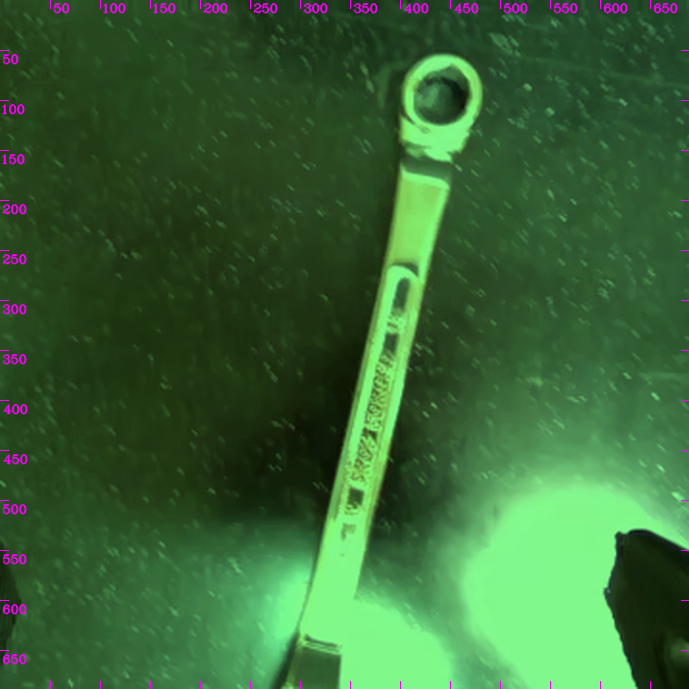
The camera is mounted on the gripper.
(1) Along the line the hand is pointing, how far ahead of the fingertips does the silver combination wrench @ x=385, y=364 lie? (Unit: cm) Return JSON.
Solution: {"value_cm": 8}
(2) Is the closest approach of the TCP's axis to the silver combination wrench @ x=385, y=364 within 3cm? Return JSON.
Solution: {"value": true}
